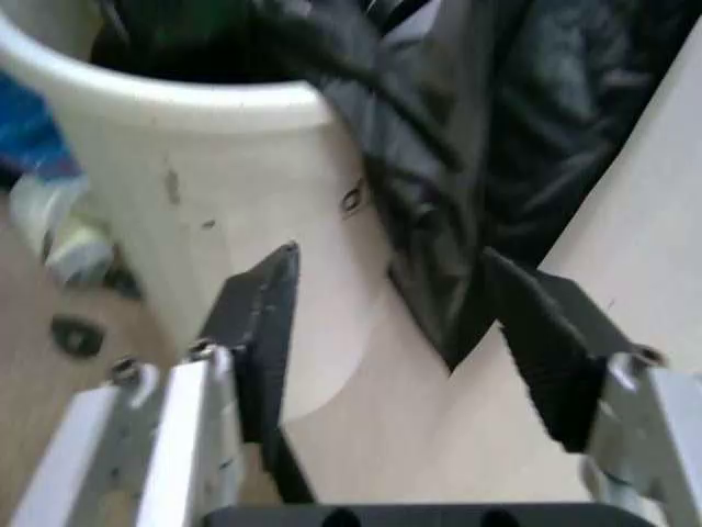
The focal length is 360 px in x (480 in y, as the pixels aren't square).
1. What depth would a depth sensor at the camera report for point (402, 434)? Give it in cm. Just the number.
44.4
2. What depth would a depth sensor at the camera report for point (629, 118)? Give it in cm. Just the number.
30.7
3. What depth would a depth sensor at the camera report for point (450, 446)? Give it in cm. Just the number.
41.0
4. What depth would a depth sensor at the camera report for point (414, 418)? Give it in cm. Just the number.
43.7
